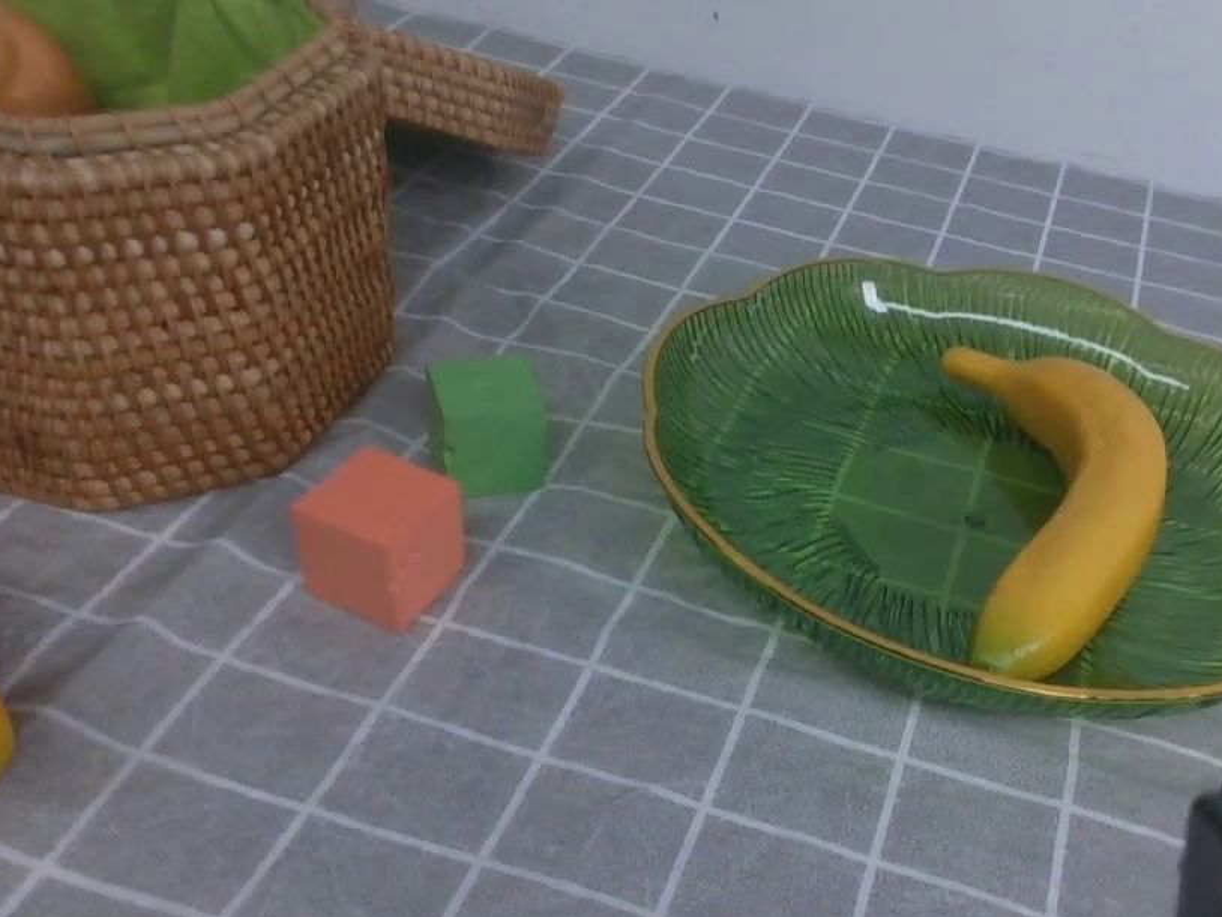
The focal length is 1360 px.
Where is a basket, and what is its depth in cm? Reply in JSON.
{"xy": [71, 302], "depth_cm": 39.0}
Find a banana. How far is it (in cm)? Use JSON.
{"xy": [1072, 407], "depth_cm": 50.5}
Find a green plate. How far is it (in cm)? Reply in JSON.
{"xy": [859, 482], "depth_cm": 50.7}
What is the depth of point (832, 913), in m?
0.358
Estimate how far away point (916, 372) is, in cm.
55.7
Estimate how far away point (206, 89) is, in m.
0.498
